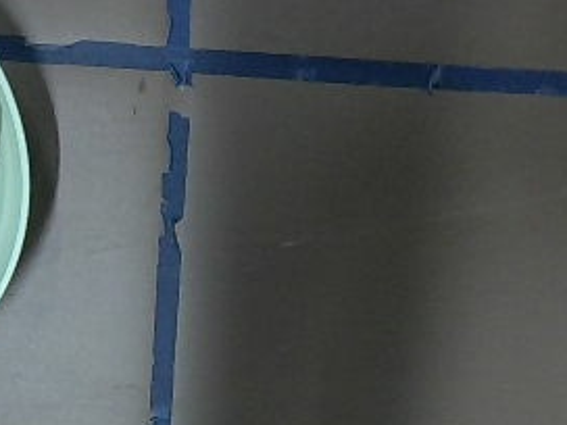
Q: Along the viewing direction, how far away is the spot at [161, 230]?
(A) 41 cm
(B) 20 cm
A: A
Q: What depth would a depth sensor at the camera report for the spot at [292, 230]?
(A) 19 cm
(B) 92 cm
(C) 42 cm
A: C
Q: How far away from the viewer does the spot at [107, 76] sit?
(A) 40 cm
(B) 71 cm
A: A
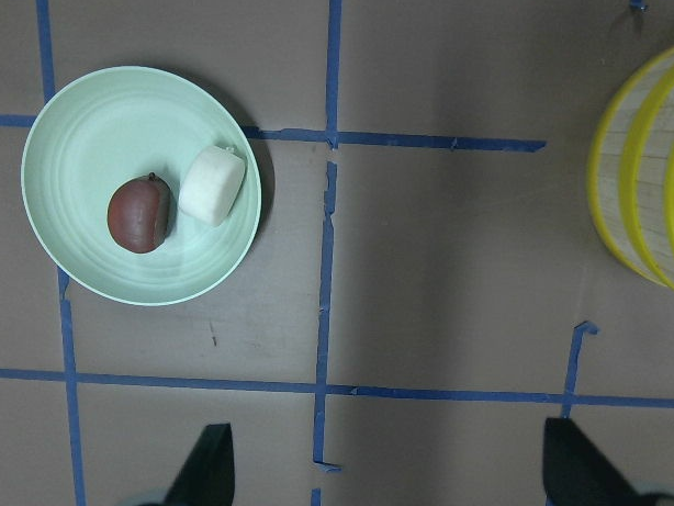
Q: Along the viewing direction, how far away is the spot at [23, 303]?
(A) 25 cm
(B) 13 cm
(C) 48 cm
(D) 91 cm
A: C
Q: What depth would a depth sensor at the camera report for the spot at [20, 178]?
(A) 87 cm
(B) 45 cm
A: B
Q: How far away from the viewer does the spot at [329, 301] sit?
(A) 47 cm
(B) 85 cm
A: A
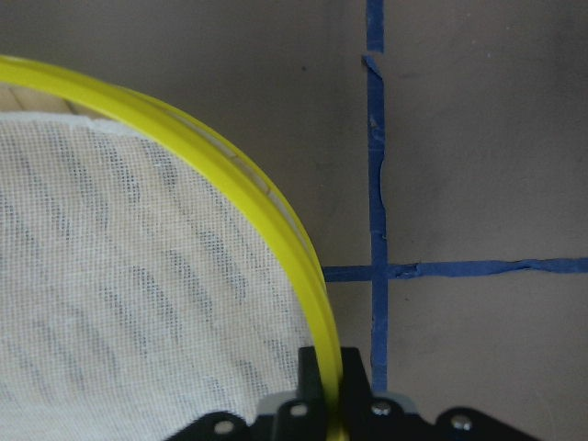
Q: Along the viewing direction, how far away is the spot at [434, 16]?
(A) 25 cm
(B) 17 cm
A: A
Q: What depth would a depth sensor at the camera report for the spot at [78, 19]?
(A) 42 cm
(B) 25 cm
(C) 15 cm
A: B
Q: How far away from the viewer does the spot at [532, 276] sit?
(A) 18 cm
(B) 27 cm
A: B
